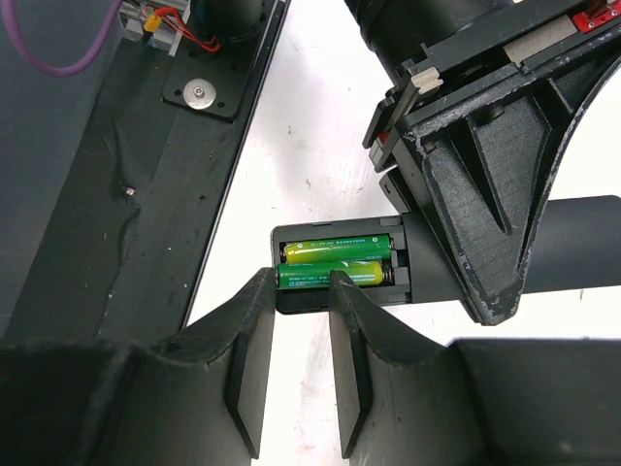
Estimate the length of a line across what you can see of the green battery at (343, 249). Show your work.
Real span ≈ 4.6 cm
Edges: (281, 255), (392, 246)
Apparent span = √((392 − 281)² + (255 − 246)²) = 111 px
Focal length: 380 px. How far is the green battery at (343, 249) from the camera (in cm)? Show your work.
Distance from the camera = focal length × real span / apparent span = 380 × 4.6 / 111 = 15.7 cm
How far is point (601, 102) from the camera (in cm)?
39.3
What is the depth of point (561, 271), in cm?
15.3
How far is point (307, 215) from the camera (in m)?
0.347
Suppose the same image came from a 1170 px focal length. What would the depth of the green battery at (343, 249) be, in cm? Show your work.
Distance from the camera = focal length × real span / apparent span = 1170 × 4.6 / 111 = 48.5 cm
